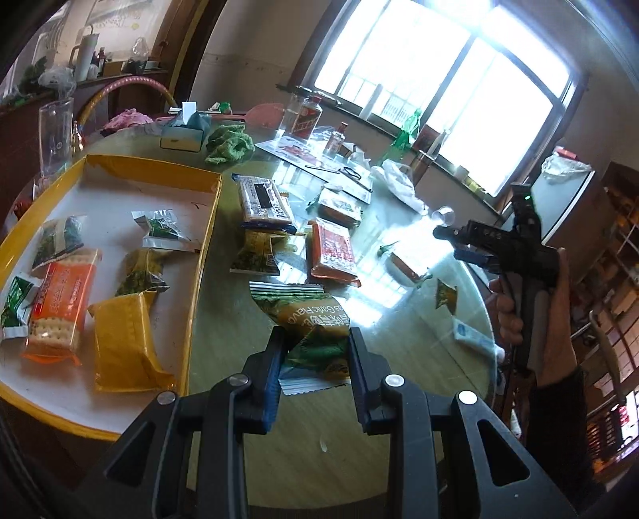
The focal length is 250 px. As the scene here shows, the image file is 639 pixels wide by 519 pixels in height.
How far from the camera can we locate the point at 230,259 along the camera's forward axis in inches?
11.06

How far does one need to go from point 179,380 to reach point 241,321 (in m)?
0.10

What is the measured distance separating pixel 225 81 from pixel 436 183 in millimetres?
1718

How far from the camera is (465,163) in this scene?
56.51 inches

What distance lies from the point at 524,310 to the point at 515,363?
0.194 feet

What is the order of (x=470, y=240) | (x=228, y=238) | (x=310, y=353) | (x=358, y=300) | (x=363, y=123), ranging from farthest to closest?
(x=363, y=123)
(x=358, y=300)
(x=228, y=238)
(x=470, y=240)
(x=310, y=353)

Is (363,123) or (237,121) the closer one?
(237,121)

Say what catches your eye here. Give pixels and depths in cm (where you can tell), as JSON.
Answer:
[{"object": "small yellow-green packet", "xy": [257, 254], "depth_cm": 25.4}, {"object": "tissue box", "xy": [183, 132], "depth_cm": 36.0}, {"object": "yellow-rimmed tray", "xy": [199, 256]}, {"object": "small green packet", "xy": [445, 296], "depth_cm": 37.2}, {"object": "green cloth", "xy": [229, 144], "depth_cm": 40.6}, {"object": "yellow packet", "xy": [120, 335], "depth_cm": 12.4}]

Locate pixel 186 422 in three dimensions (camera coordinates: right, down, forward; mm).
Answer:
(-43, 50, 61)

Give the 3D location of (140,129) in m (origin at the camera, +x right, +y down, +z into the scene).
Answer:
(-0.407, -0.325, 0.391)

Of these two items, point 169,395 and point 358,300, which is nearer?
point 169,395

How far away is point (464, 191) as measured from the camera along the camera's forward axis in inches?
57.02

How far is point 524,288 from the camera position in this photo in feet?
0.67

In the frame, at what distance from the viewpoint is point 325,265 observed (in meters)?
0.29

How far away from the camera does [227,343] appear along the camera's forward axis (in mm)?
223

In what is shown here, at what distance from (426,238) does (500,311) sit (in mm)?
412

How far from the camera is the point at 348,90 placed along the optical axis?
1.41m

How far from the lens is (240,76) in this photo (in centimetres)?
132.2
